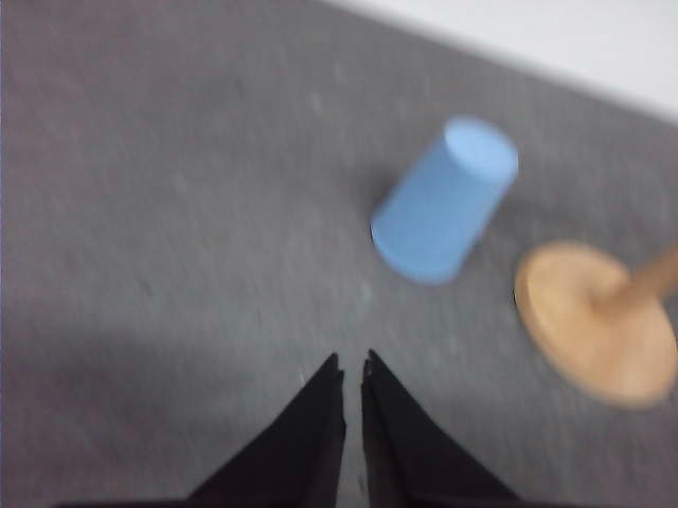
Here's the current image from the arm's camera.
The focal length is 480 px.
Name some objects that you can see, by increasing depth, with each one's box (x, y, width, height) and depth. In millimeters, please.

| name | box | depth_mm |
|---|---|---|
| blue cup | [371, 116, 147, 169] | 363 |
| wooden paper towel holder | [515, 241, 163, 166] | 407 |

